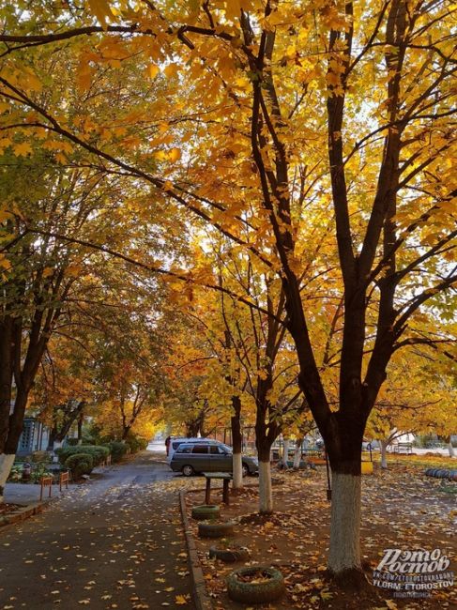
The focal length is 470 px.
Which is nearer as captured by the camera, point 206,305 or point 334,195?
point 334,195

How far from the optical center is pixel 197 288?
5797mm

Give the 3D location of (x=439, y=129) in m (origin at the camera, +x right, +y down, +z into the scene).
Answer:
(2.28, -1.90, 5.11)

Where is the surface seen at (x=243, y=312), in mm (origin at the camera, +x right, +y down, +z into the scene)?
(384, 204, 12070)

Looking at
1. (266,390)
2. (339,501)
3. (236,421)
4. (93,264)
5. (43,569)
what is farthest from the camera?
(236,421)

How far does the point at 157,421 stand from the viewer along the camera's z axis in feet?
147

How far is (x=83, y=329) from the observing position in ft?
47.4

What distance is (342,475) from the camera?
17.5 ft

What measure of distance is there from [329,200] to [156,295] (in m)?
5.43

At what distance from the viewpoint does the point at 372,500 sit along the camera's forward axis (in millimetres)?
14656

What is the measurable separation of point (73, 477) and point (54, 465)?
4826mm

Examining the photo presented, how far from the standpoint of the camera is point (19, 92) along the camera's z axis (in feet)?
13.4

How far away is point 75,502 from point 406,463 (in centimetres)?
2503

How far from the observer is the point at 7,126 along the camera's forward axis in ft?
14.3

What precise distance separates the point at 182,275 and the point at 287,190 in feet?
5.76

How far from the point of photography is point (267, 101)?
5.62m

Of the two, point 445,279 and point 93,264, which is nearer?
point 445,279

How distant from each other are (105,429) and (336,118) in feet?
121

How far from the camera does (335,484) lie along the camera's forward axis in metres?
5.42

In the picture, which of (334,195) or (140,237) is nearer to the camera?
(334,195)

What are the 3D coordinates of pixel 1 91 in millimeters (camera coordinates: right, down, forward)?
(-2026, -1905, 4215)

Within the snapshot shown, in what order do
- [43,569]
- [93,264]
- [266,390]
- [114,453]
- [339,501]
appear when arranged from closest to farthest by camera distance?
[339,501] → [43,569] → [266,390] → [93,264] → [114,453]

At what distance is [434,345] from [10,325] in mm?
10962
